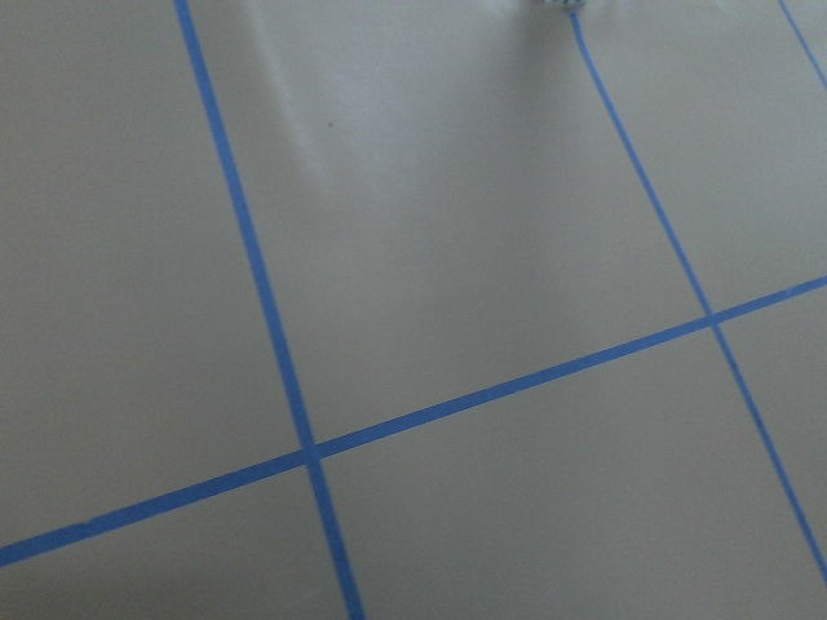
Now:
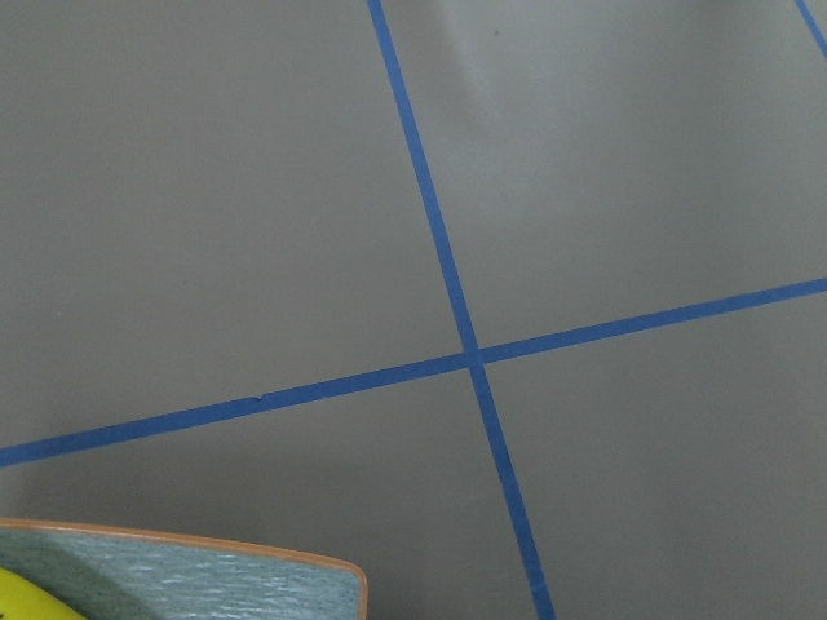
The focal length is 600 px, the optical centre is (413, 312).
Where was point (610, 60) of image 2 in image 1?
[438, 151]
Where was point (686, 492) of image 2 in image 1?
[507, 561]
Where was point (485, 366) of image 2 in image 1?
[322, 461]
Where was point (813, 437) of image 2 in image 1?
[613, 496]
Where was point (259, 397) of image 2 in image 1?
[84, 519]
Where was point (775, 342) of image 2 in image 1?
[582, 413]
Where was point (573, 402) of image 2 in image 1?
[405, 488]
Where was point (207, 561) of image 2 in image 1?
out of view
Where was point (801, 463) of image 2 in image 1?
[604, 521]
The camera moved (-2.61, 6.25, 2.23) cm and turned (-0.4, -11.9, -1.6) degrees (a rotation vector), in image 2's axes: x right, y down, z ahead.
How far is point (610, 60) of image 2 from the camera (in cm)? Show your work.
Match in image 1: (438, 151)
Lens distortion: small
Without the rotation = (438, 151) rotated by (0.4, 11.9, 1.6) degrees = (571, 144)
Disparity in y = 144 - 60 = 84 px
Pixels from centre = 144 - 312 = -168 px
Depth = (focal length * move down - pixels from centre * move ahead) / disparity = (600 * 6.25 - (-168) * 2.23) / 84 = (3750 - (-374.64)) / 84 = 4124.64 / 84 = 49.1 cm
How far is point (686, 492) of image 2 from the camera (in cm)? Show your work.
Match in image 1: (507, 561)
Lens distortion: small
Without the rotation = (507, 561) rotated by (0.4, 11.9, 1.6) degrees = (633, 574)
Disparity in y = 574 - 492 = 82 px
Pixels from centre = 574 - 312 = 262 px
Depth = (focal length * move down - pixels from centre * move ahead) / disparity = (600 * 6.25 - 262 * 2.23) / 82 = (3750 - 584.26) / 82 = 3165.74 / 82 = 38.6 cm
